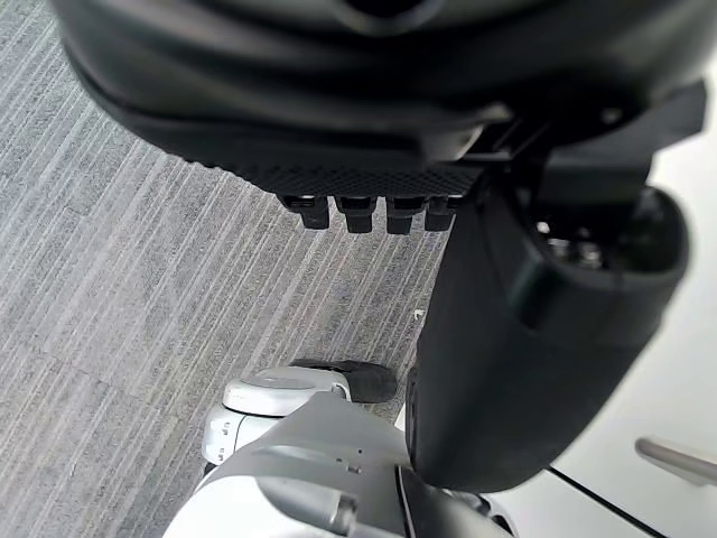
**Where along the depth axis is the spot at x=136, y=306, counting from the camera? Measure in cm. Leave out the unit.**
57.7

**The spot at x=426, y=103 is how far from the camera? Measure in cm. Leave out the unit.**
4.1

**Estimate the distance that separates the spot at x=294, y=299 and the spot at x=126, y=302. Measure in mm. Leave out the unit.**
287

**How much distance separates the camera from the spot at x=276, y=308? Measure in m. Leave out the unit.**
0.597

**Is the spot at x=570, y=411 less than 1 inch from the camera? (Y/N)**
N

